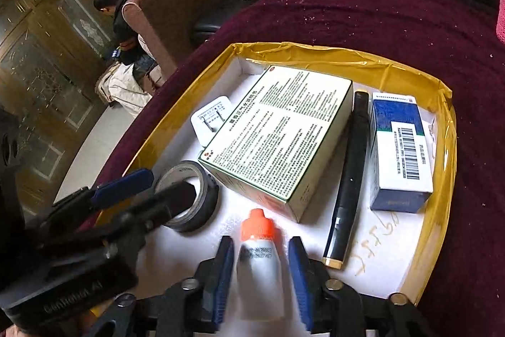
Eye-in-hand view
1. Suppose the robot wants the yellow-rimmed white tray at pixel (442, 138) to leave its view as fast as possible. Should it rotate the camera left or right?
Left
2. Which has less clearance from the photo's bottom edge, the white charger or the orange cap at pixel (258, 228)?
The orange cap
